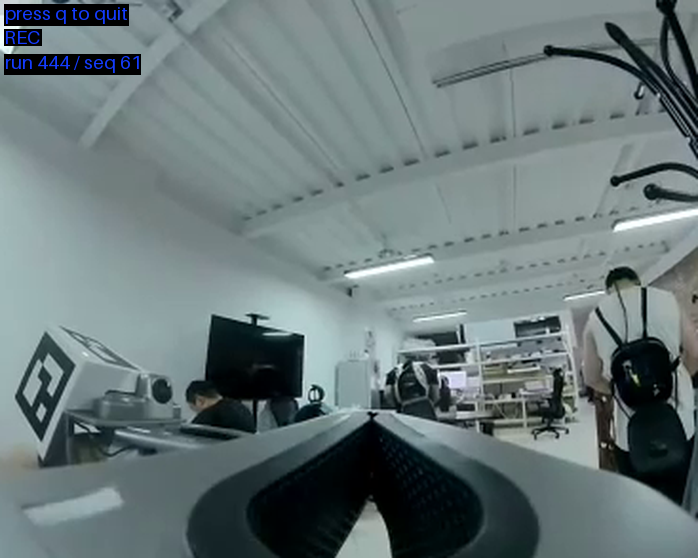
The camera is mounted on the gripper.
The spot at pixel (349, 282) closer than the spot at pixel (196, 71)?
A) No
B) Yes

A

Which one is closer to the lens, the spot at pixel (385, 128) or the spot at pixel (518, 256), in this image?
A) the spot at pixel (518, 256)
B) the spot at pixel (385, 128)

B

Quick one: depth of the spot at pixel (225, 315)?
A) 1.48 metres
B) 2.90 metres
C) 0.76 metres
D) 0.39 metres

B

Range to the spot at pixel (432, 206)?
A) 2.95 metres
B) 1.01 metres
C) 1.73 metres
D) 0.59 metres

A

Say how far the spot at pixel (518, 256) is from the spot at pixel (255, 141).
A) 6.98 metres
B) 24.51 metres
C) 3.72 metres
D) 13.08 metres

C

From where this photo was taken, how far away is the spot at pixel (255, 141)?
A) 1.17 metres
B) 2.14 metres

B

